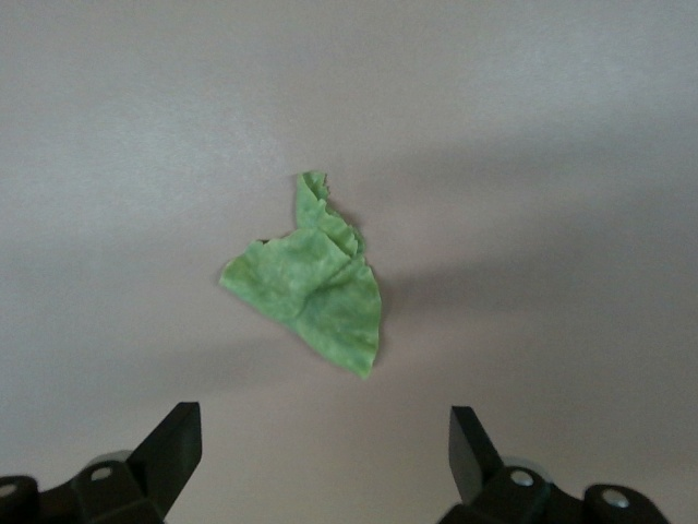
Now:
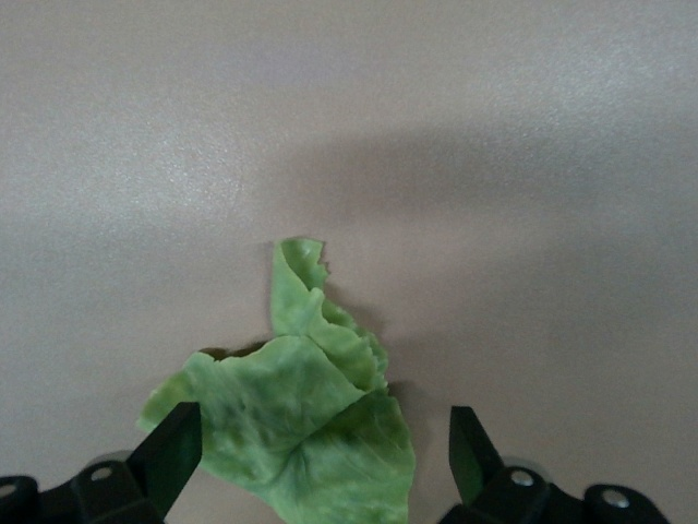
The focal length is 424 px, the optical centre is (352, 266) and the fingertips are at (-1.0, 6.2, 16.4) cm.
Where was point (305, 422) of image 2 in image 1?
[316, 278]
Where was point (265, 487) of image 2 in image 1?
[294, 319]
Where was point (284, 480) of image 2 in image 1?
[304, 314]
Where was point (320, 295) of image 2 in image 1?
[324, 202]
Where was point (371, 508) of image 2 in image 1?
[355, 334]
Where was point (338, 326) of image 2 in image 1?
[334, 217]
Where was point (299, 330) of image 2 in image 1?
[312, 224]
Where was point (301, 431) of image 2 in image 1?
[314, 283]
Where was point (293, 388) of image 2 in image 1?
[309, 257]
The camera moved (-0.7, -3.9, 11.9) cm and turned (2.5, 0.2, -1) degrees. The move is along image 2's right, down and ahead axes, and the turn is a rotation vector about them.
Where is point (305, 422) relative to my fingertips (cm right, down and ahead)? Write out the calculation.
In image 1: (316, 278)
Lens distortion: small
Corrected for the turn = (316, 278) rotated by (-2.5, -0.2, 1) degrees = (314, 296)
Parallax in y = 296 − 422 = -126 px
Pixels from centre = 296 − 266 = 30 px
Depth = (focal length × move down − pixels from centre × move ahead) / parallax = (424 × (-3.9) − 30 × 11.9) / (-126) = (-1653.6 − 357) / (-126) = -2010.6 / (-126) = 16.0 cm
Right of the camera = (x − centre x) × depth / focal length = (305 − 352) × 16.0 / 424 = -1.8 cm
Down from the camera = (y − centre y) × depth / focal length = (422 − 266) × 16.0 / 424 = 5.9 cm
From the fingertips = (right, down, depth) − fingertips = (-1.8, 5.9, 16.0) − (-1.0, 6.2, 16.4) = (-0.8, -0.3, -0.4) cm
Between the fingers? yes
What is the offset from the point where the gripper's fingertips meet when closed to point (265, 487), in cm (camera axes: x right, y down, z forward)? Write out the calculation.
In image 1: (294, 319)
Lens distortion: small
Corrected for the turn = (294, 319) rotated by (-2.5, -0.2, 1) degrees = (291, 337)
Parallax in y = 337 − 487 = -150 px
Pixels from centre = 337 − 266 = 71 px
Depth = (focal length × move down − pixels from centre × move ahead) / parallax = (424 × (-3.9) − 71 × 11.9) / (-150) = (-1653.6 − 844.9) / (-150) = -2498.5 / (-150) = 16.7 cm
Right of the camera = (x − centre x) × depth / focal length = (265 − 352) × 16.7 / 424 = -3.4 cm
Down from the camera = (y − centre y) × depth / focal length = (487 − 266) × 16.7 / 424 = 8.7 cm
From the fingertips = (right, down, depth) − fingertips = (-3.4, 8.7, 16.7) − (-1.0, 6.2, 16.4) = (-2.4, 2.5, 0.3) cm
Between the fingers? no
